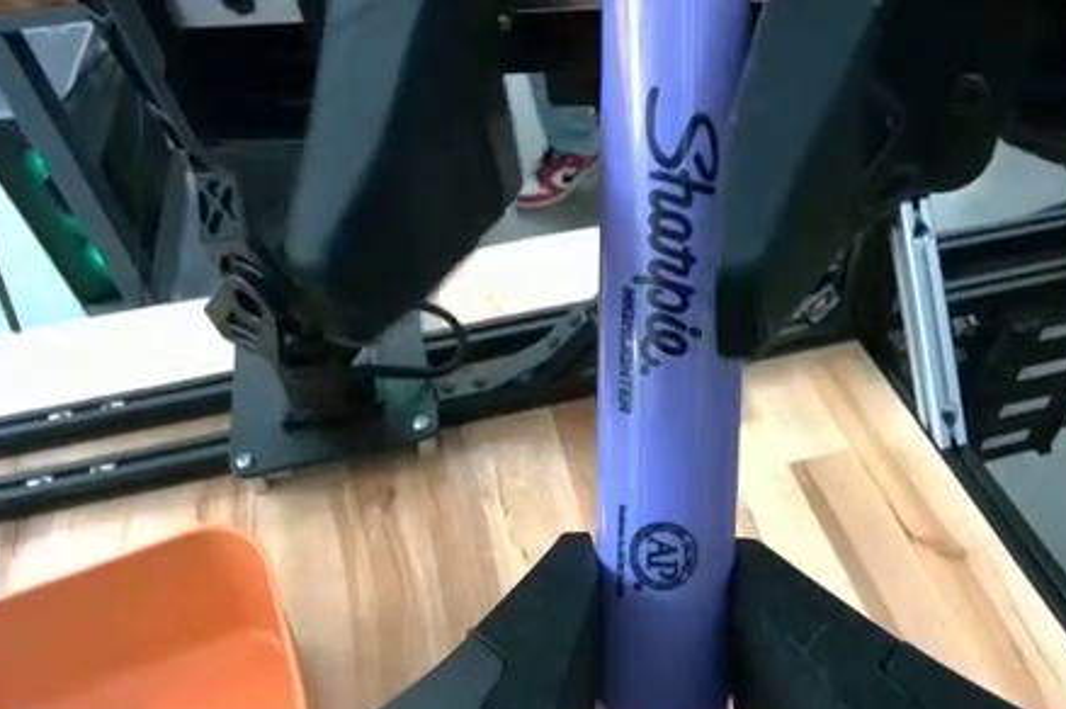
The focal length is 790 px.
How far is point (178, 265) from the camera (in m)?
1.735
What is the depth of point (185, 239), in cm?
182.1
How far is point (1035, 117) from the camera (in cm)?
12.7
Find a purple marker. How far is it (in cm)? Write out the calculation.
Location: (673, 40)
Edge pixels: (601, 371), (741, 373)
Span in the image = √((741 − 601)² + (373 − 371)²) = 140 px
Actual span ≈ 1.6 cm
Distance from the camera = focal length × actual span / span in the image = 790 × 1.6 / 140 = 9.0 cm
